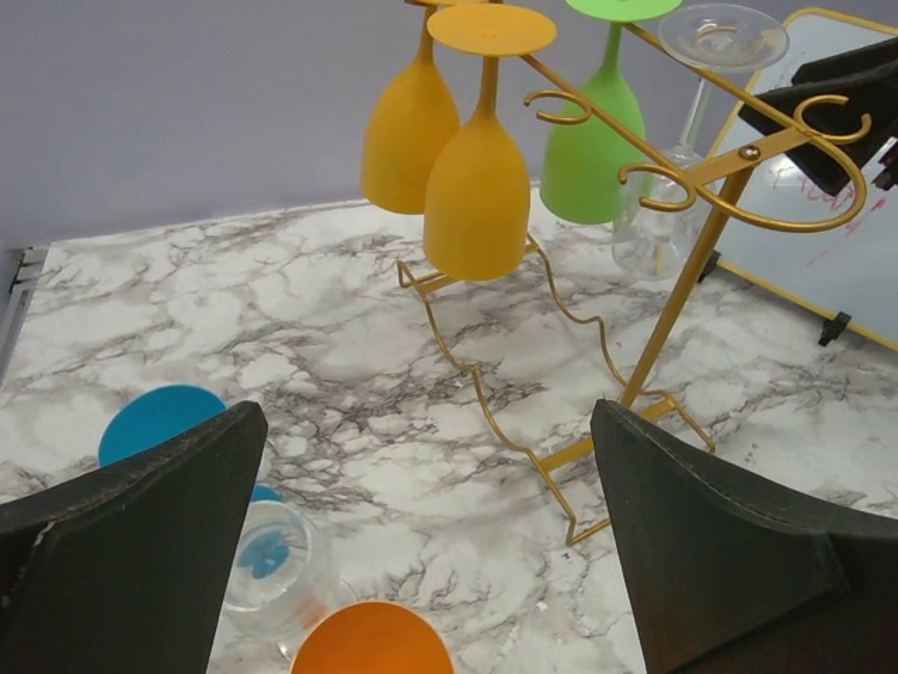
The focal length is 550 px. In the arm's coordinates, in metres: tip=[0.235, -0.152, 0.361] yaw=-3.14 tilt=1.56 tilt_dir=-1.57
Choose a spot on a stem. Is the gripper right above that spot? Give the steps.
Stem: pixel (491, 63)
Where the gripper would land: (424, 655)
Offset right in the image ≈ 0.028 m
Offset up in the image ≈ 0.247 m
Image right, in the arm's axes = (cos(yaw), sin(yaw)) = (cos(-3.14), sin(-3.14)) = (-1.000, -0.002)
Image up, in the arm's axes = (-sin(yaw), cos(yaw)) = (0.002, -1.000)
Move = offset right * image right + offset up * image up = 0.028 * (-1.000, -0.002) + 0.247 * (0.002, -1.000) = (-0.028, -0.247) m
New position = tip + move = (0.235, -0.152) + (-0.028, -0.247) = (0.207, -0.399) m
Length of the move = sqrt((-0.028)^2 + (-0.247)^2) = 0.249 m
Lined up (within 0.02 m)? 0.249 >= 0.02, so no
